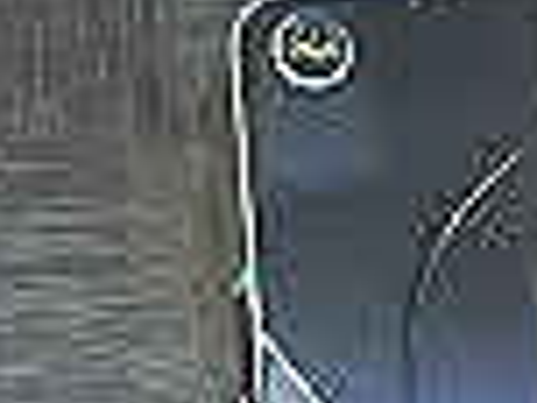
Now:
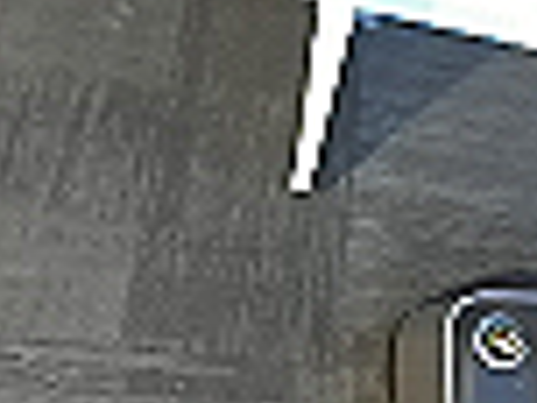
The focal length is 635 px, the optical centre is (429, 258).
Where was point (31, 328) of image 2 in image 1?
out of view
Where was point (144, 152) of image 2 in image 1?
out of view
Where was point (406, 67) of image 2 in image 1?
out of view
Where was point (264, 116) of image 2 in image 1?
out of view
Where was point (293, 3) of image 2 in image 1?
out of view
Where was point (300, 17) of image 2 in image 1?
out of view
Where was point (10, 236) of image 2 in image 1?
out of view
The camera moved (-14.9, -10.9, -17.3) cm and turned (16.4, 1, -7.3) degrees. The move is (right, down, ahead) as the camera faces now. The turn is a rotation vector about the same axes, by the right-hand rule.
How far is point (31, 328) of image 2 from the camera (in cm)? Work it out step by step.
In image 1: out of view, so can't triangulate
Depth by eye: about 76.4 cm
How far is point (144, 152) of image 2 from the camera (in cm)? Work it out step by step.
In image 1: out of view, so can't triangulate
Depth by eye: about 87.5 cm
